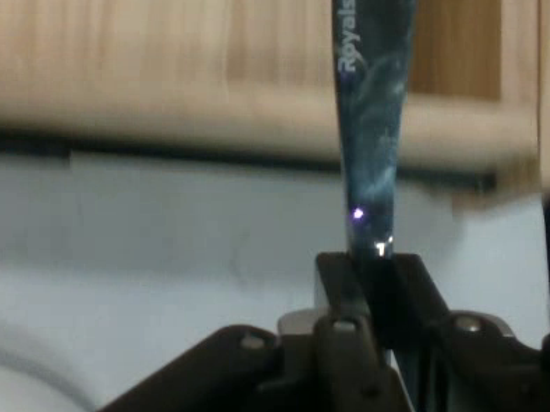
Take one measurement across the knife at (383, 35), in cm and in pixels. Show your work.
Physical span ≈ 1.5 cm
Edges: (334, 35), (412, 35)
Span in the image = 412 - 334 = 78 px
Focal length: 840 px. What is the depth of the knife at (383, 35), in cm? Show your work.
Depth = focal length · physical span / span in the image = 840 · 1.5 / 78 = 16.2 cm
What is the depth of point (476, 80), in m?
0.357
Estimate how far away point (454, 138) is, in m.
0.326
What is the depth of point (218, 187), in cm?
42.1
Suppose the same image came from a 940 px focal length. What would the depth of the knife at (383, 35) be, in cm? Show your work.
Depth = focal length · physical span / span in the image = 940 · 1.5 / 78 = 18.1 cm
